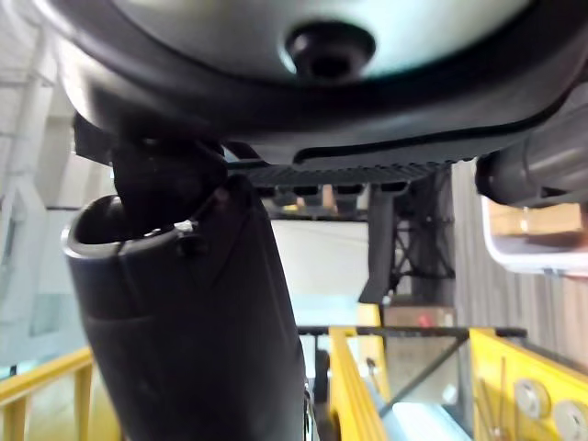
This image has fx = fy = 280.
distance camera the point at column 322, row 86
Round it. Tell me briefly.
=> The point at column 322, row 86 lies at roughly 5 cm from the camera.
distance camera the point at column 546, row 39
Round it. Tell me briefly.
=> The point at column 546, row 39 lies at roughly 4 cm from the camera.
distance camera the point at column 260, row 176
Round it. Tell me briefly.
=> The point at column 260, row 176 lies at roughly 8 cm from the camera.
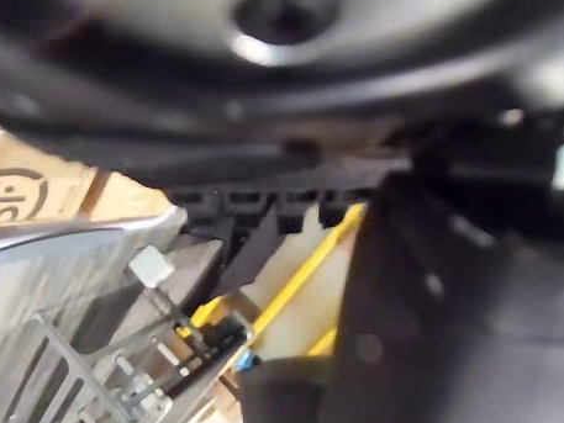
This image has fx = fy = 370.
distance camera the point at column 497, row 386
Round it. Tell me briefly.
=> The point at column 497, row 386 lies at roughly 4 cm from the camera.
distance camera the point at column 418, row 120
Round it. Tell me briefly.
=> The point at column 418, row 120 lies at roughly 5 cm from the camera.
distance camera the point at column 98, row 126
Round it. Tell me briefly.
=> The point at column 98, row 126 lies at roughly 5 cm from the camera.
